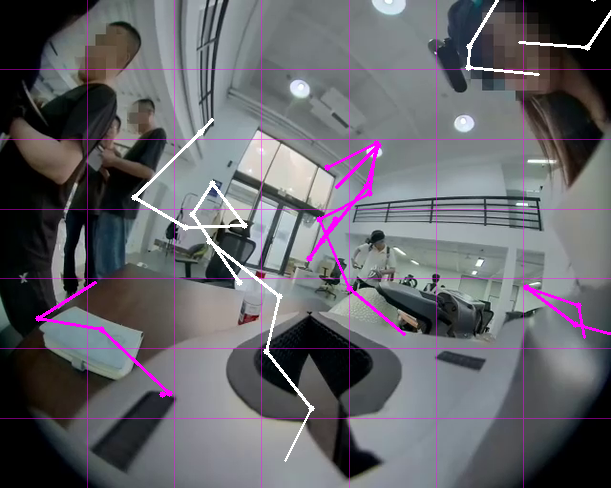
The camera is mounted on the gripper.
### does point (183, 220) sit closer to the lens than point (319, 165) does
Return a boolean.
true

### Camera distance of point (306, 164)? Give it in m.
5.01

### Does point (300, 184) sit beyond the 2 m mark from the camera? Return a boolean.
true

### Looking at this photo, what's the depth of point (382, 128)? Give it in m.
3.59

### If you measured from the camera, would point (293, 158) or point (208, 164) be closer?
point (208, 164)

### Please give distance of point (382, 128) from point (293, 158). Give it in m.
3.15

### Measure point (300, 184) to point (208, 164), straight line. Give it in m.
2.96

